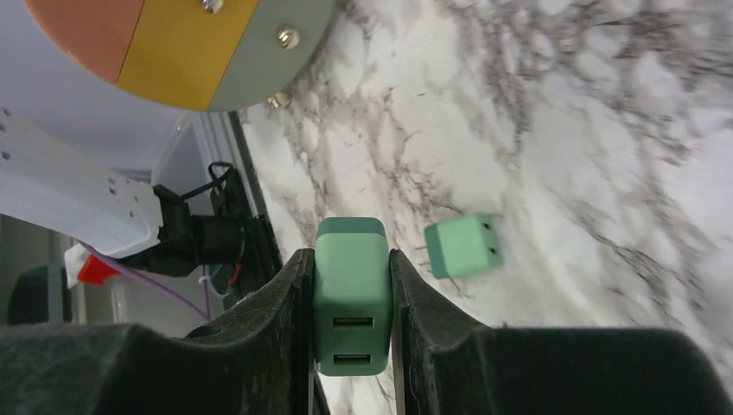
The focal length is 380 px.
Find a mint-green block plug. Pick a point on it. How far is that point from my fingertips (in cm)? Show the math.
Where the fingertips would meet: at (355, 257), depth: about 14.9 cm
Mint-green block plug: at (462, 239), depth: about 26.3 cm
Forward = object depth - fingertip depth = 26.3 - 14.9 = 11.4 cm
Right of the fingertips: about 7.1 cm
Down from the fingertips: about 0.2 cm
Straight-line distance = sqrt(forward^2 + right^2 + down^2) = sqrt(11.4^2 + 7.1^2 + 0.2^2) = 13.4 cm
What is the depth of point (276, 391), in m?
0.068
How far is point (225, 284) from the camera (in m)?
0.513
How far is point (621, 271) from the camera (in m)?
0.223
